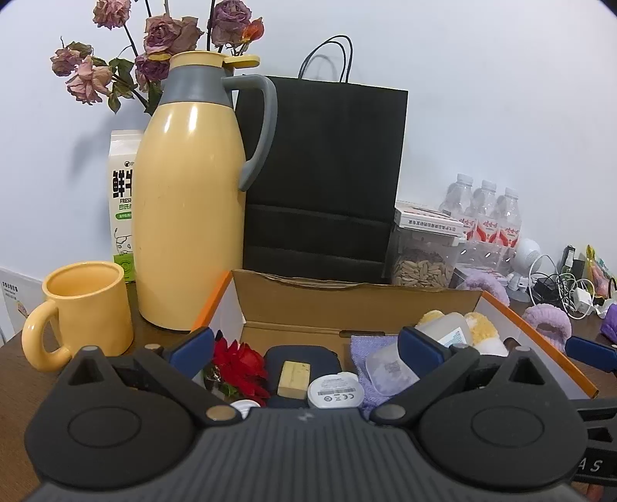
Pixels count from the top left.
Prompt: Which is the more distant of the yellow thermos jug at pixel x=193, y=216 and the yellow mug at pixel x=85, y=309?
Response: the yellow thermos jug

